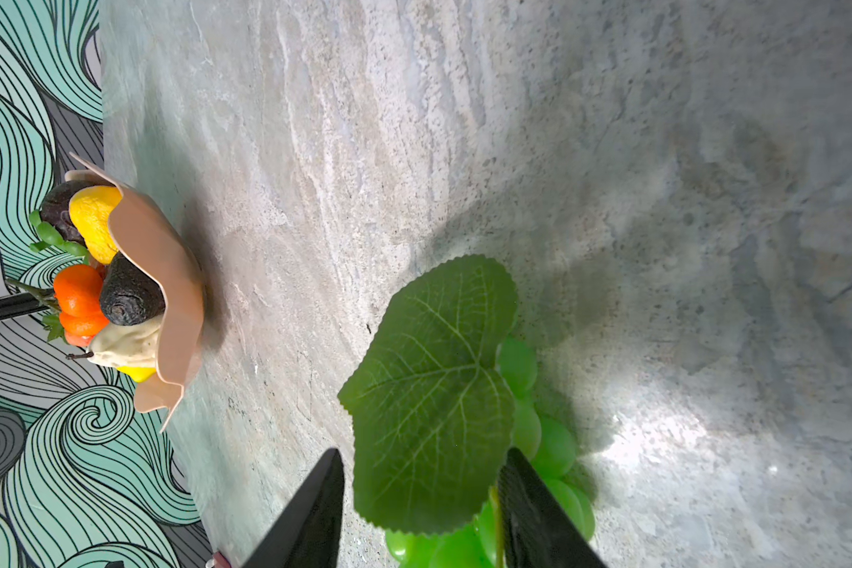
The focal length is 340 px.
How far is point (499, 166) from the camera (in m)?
0.12
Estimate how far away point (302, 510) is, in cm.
7.0
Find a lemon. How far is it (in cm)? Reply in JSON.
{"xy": [93, 201], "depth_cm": 27.7}
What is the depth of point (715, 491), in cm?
10.1
